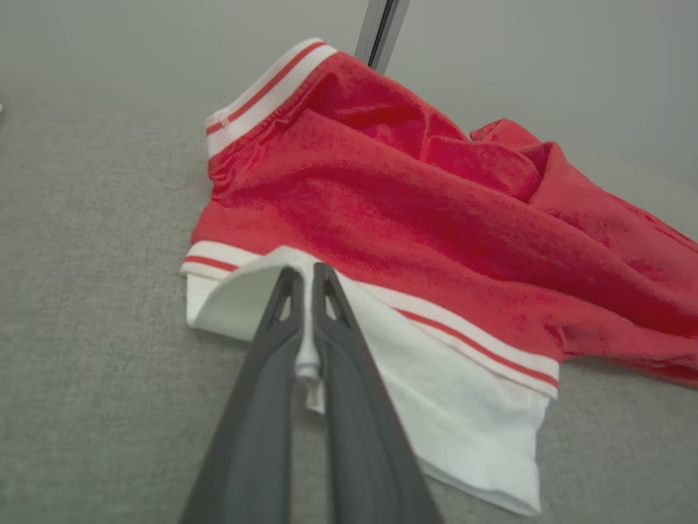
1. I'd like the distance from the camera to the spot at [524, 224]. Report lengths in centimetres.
About 16.8 centimetres.
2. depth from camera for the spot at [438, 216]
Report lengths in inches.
6.7 inches, roughly.
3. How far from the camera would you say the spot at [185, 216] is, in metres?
0.176 metres or so.
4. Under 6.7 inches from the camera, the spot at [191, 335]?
Yes
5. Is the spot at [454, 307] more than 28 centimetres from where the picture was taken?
No
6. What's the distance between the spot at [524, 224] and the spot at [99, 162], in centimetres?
roughly 22.7 centimetres
